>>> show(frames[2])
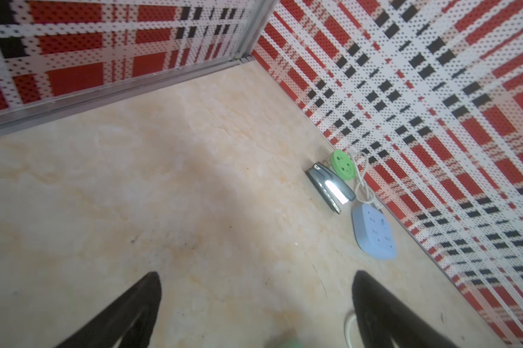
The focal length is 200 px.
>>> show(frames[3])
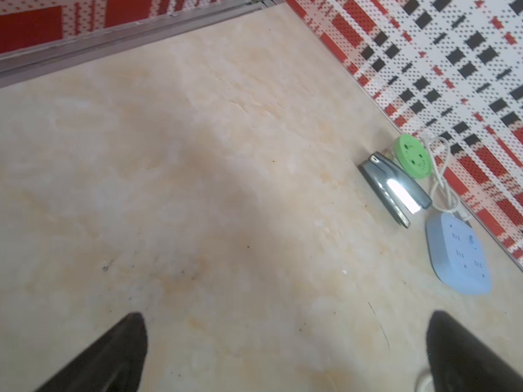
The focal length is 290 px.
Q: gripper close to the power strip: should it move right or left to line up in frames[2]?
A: right
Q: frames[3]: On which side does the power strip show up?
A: right
